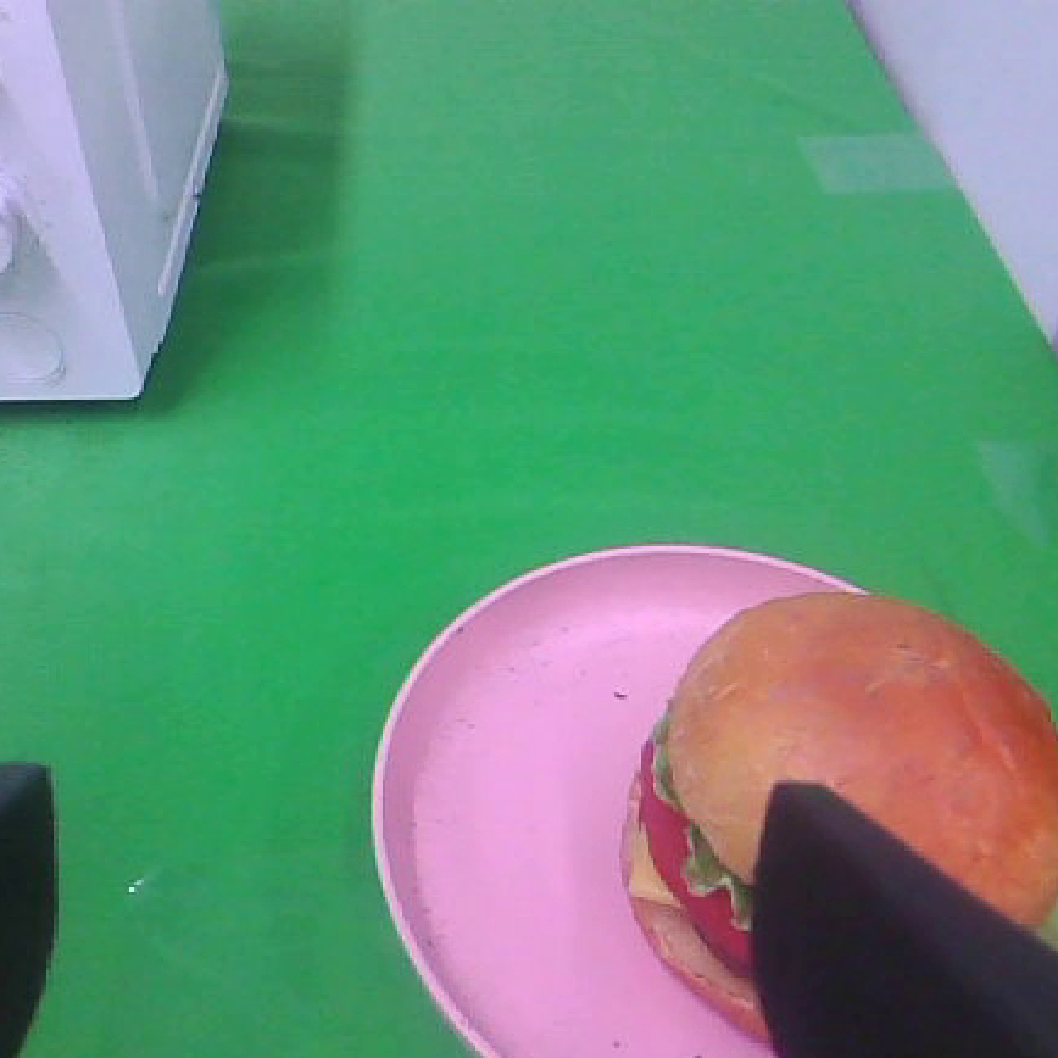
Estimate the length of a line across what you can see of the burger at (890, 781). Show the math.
Actual size: about 12.6 cm
Edge pixels: (623, 862), (1057, 732)
Apparent size = sqrt((1057 - 623)^2 + (862 - 732)^2) = 453 px
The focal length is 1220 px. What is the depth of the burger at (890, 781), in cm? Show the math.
Distance = focal length * actual size / apparent size = 1220 * 12.6 / 453 = 33.9 cm
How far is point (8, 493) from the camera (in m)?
0.506
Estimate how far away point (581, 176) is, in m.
0.647
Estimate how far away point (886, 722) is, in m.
0.308
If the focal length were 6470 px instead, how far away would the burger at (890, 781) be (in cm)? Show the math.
Distance = focal length * actual size / apparent size = 6470 * 12.6 / 453 = 180.0 cm
